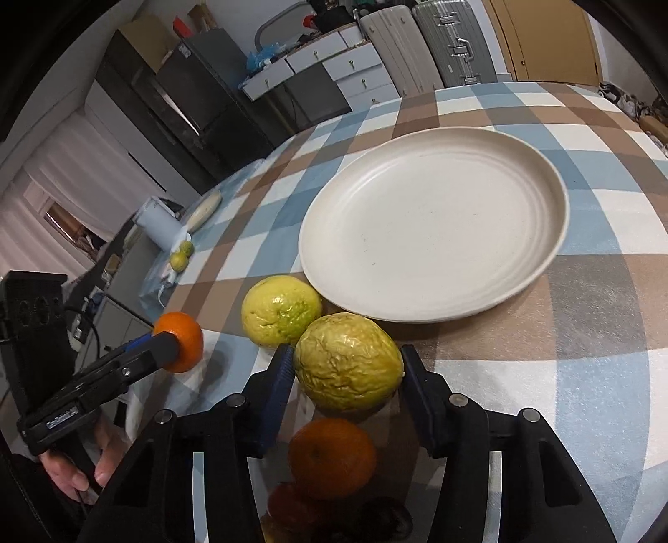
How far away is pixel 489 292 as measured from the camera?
13.8 cm

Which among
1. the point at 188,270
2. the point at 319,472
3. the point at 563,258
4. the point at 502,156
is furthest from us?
the point at 188,270

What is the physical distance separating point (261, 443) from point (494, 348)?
0.130 m

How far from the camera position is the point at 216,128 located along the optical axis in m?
1.977

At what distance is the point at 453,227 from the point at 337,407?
0.157 metres

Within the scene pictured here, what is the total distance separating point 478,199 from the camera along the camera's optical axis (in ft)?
0.620

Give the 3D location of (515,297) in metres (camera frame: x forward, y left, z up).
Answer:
(0.137, -0.108, -0.005)

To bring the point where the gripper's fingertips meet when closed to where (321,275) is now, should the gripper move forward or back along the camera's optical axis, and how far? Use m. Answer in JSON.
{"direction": "forward", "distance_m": 0.067}

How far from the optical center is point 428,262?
0.593ft

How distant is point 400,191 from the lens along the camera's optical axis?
0.238m

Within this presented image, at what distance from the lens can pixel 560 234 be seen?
0.109 metres

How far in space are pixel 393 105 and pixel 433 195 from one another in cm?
36.0

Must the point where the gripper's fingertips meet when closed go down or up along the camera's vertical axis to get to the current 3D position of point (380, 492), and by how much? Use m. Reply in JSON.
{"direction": "down", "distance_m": 0.078}

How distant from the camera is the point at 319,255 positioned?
21.6cm

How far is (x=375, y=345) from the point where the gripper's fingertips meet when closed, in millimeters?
24

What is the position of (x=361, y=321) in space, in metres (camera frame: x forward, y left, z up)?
(0.123, -0.008, -0.015)

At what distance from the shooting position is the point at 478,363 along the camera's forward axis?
12.9 cm

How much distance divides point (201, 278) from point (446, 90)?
23.13 inches

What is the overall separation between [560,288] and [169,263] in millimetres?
1039

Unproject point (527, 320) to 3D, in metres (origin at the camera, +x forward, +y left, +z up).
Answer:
(0.126, -0.110, -0.019)

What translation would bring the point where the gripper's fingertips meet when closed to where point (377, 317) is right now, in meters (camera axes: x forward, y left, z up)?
(0.015, -0.017, 0.021)

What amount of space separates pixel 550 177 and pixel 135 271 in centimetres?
161.4

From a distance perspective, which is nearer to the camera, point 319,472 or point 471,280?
point 319,472

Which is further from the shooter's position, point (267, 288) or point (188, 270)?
point (188, 270)

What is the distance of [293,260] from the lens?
0.868 feet

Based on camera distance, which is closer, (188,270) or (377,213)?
(377,213)

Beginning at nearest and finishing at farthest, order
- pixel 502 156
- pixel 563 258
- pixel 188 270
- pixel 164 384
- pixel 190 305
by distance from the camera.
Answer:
pixel 563 258 < pixel 502 156 < pixel 164 384 < pixel 190 305 < pixel 188 270
